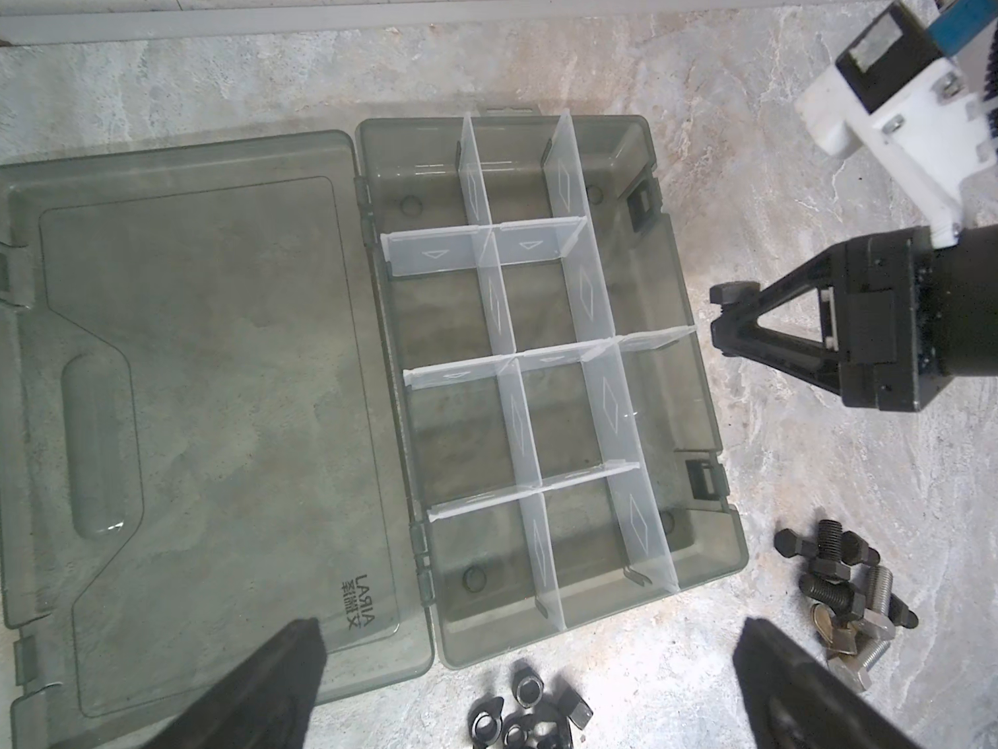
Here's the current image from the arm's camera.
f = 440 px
Moving straight along its axis, the tool tip reaches the level of the lid at (201, 481) after 14.4 cm.
From the hand's current position, the lid at (201, 481) is to the left.
